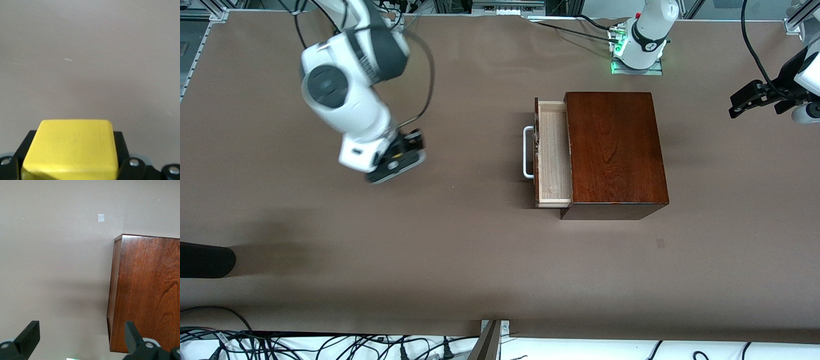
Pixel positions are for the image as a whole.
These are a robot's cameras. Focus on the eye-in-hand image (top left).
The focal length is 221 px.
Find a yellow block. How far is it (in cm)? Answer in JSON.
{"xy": [70, 154], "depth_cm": 12.0}
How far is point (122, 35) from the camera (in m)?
0.408
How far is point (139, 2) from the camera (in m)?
0.396
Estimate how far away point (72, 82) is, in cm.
43.0
